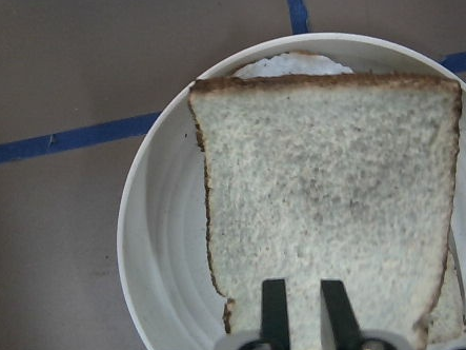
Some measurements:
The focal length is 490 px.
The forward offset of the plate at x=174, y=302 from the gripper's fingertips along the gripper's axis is 0.08 metres.
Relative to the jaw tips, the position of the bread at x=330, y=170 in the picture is higher.
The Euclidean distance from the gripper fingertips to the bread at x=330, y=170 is 0.06 metres.
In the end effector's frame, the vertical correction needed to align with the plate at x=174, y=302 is 0.04 metres down.
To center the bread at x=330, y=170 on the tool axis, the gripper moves 0.02 metres to the right and 0.04 metres up.
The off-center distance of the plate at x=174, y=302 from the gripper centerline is 0.06 metres to the left.
